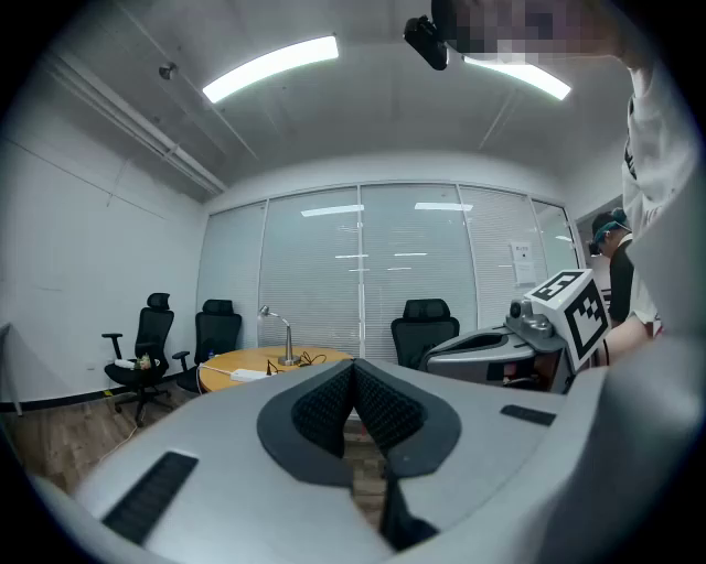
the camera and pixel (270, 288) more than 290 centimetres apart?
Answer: No
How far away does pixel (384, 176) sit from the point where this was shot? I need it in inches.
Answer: 64.0 inches
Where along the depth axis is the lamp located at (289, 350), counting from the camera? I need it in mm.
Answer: 995 millimetres
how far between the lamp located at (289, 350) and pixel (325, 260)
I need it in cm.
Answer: 88.1 centimetres
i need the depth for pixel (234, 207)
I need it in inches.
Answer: 72.2 inches
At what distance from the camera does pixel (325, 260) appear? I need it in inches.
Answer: 61.8 inches
